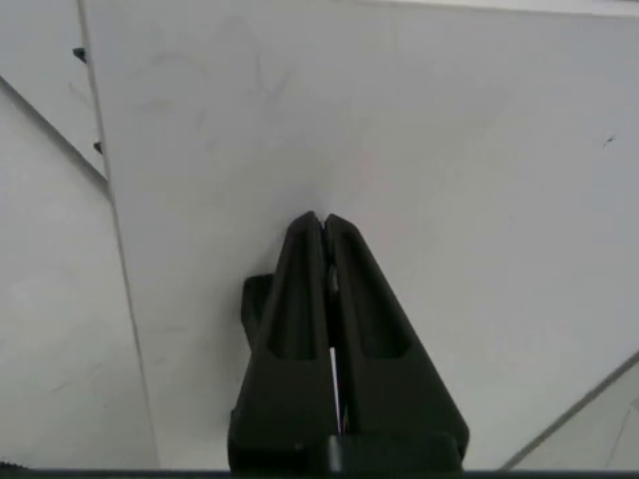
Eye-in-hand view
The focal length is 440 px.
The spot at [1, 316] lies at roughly 29.7 inches from the camera.
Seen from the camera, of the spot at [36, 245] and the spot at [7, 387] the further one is the spot at [36, 245].
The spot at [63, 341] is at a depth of 30.7 inches.
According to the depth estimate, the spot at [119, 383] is 30.3 inches from the camera.
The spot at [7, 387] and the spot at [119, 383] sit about 7.0 inches from each other.
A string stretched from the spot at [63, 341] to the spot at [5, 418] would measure 6.2 inches.
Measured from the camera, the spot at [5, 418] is 25.9 inches away.
